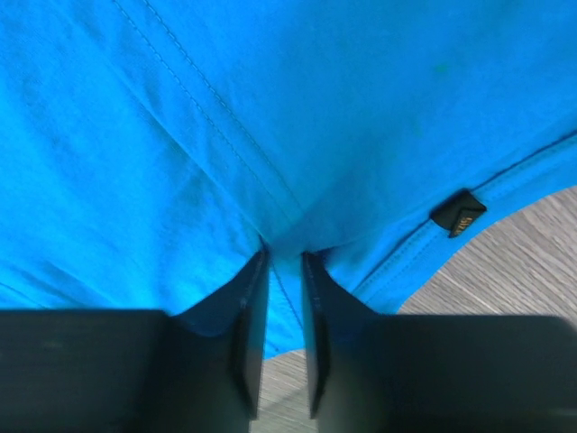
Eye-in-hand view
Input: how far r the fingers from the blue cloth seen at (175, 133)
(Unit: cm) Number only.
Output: 6.6
